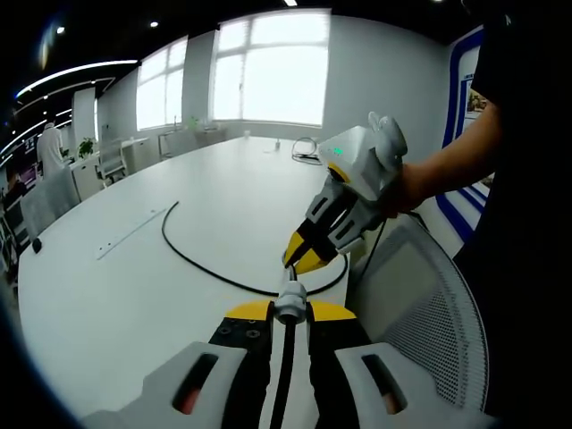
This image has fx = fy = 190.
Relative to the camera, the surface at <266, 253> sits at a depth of 0.42 m.
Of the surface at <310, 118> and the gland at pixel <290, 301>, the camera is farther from the surface at <310, 118>.
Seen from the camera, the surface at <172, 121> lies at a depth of 2.84 m.
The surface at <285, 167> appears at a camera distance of 1.00 m.
